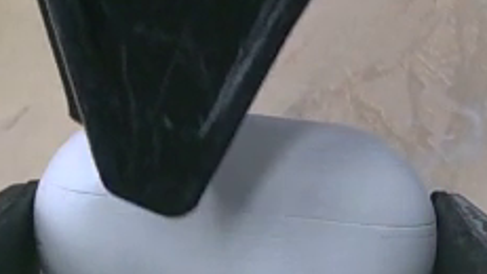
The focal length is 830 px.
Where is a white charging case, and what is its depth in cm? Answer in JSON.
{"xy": [302, 258], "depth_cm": 12.7}
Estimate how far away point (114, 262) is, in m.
0.127
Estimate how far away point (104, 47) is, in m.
0.099
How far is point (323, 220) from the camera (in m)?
0.127
